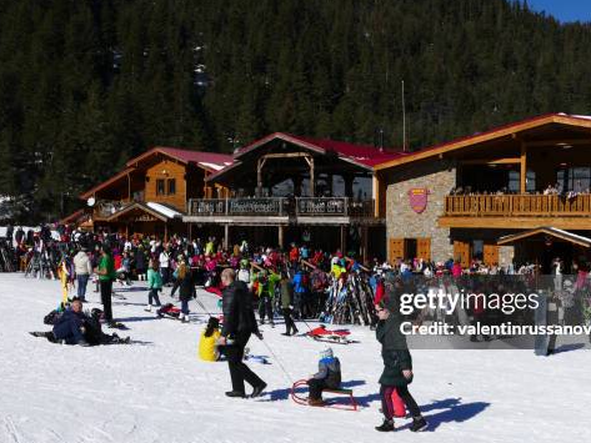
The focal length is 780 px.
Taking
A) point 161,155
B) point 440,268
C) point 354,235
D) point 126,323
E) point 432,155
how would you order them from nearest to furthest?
point 126,323
point 440,268
point 432,155
point 354,235
point 161,155

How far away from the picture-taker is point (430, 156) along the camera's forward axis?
2796 centimetres

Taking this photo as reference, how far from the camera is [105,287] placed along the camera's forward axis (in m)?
15.8

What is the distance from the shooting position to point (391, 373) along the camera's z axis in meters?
8.81

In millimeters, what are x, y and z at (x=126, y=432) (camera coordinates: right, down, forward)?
(-1797, 2251, 8300)

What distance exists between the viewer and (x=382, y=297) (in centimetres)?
1710

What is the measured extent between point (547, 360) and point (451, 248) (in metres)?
13.5

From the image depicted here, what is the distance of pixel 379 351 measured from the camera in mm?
14765

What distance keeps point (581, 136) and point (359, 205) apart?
881 cm

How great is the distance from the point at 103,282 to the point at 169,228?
82.1ft

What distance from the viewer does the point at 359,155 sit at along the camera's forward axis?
109 ft

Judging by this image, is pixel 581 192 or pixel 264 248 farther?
pixel 264 248

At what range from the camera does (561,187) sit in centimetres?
2682

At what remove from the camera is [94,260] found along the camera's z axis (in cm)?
2374

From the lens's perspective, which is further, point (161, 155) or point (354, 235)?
point (161, 155)

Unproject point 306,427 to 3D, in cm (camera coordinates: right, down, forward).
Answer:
(13, 239, 896)

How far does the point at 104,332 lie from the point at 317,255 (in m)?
12.8

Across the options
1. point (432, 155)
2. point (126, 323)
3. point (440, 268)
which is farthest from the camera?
point (432, 155)

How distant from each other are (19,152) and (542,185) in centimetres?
6554

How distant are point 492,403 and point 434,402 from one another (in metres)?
0.83

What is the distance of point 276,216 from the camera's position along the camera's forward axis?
3185 centimetres

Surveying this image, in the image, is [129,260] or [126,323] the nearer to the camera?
[126,323]

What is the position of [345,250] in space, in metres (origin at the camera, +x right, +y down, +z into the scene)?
(2.08, 1.19, 32.14)
